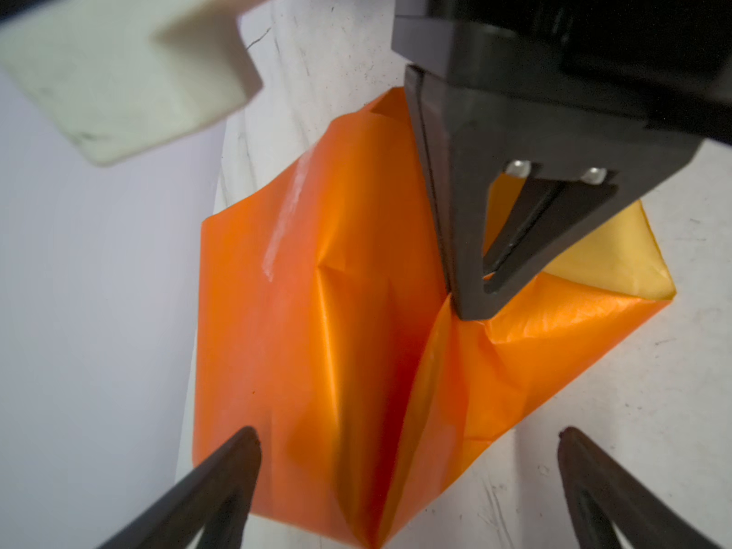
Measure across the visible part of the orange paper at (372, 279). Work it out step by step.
Actual size ≈ 14.9 cm
Opposite edges: (282, 173), (502, 433)
Size in pixels = √((502 - 282)² + (433 - 173)²) = 341 px
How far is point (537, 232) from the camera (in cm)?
10.1
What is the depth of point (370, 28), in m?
0.247
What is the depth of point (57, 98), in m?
0.048
